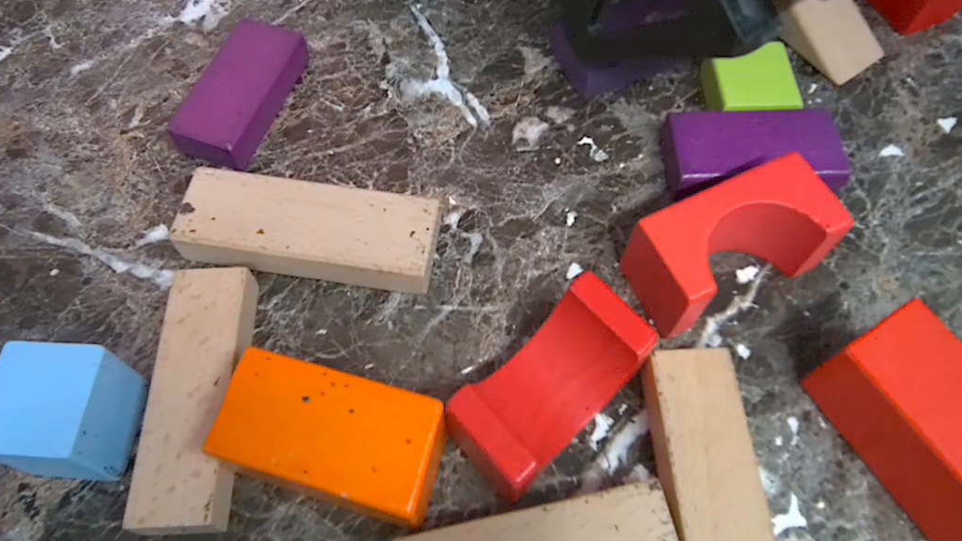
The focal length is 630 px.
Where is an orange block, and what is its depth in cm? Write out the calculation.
Position in the image: (323, 431)
Endpoints: (225, 399), (437, 468)
Size in the image = √((437 − 225)² + (468 − 399)²) = 223 px
Actual size ≈ 6.0 cm
Depth = focal length × actual size / size in the image = 630 × 6.0 / 223 = 17.0 cm
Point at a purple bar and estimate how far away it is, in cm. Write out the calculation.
Position in the image: (223, 120)
Endpoints: (200, 159), (277, 26)
Size in the image = √((277 − 200)² + (159 − 26)²) = 154 px
Actual size ≈ 6.1 cm
Depth = focal length × actual size / size in the image = 630 × 6.1 / 154 = 25.0 cm
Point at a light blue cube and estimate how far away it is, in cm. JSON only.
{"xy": [62, 408], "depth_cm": 16.9}
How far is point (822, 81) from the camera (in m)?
0.257
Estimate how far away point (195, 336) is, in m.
0.196
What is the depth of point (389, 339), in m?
0.209
